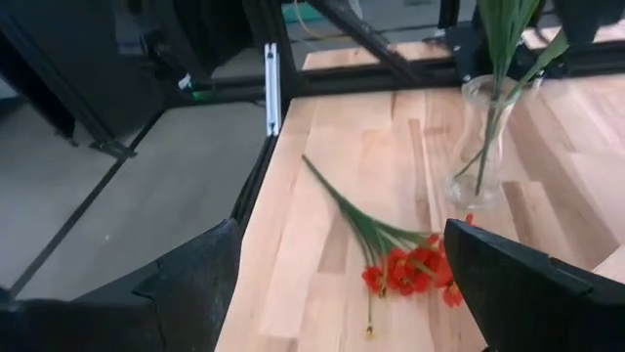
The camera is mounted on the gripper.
If a tag for the gripper must sit beside it facing away from the red flower spray at (391, 259), should it go on the gripper's right or left side?
left
Would telling the robot to swing its gripper leftward in the camera frame send it away from it or toward it, with respect to the red flower spray at (391, 259)?
away from it
Which side should I shove the vase at (479, 147) from, right or left, so it slides out of the frame across the more distant side edge?
right
